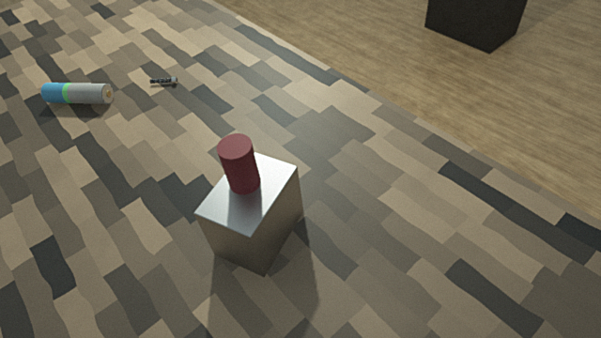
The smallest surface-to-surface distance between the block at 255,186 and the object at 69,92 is 0.207 m.
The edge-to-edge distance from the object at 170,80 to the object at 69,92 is 0.038 m.
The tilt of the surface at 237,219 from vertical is 90°.
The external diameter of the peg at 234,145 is 0.021 m.
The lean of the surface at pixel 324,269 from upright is 90°.
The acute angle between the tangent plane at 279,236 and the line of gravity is 0°.
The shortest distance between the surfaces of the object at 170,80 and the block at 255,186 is 0.184 m.
